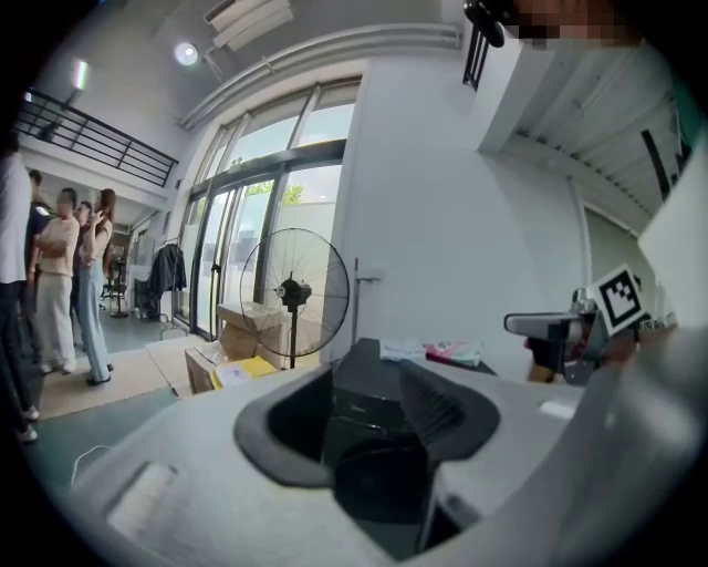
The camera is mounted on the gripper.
Measured point to point, the machine at 370,359 and the surface at 403,266 are 695 millimeters apart.
Measured point to point, the surface at 443,233 and the surface at 457,325 are 643 millimeters apart.
Measured point to point, the surface at 378,141 and the surface at 409,348 are 1576 millimeters apart.
Measured point to point, the surface at 233,193 and the surface at 420,238 are 2442 millimeters apart.
For the surface at 457,325 versus the machine at 370,359, closer to the camera is the machine at 370,359.
The picture puts the surface at 409,348 at a depth of 672 millimeters.
Ranking the surface at 233,193 and the surface at 443,233 by depth, the farther comes out as the surface at 233,193.
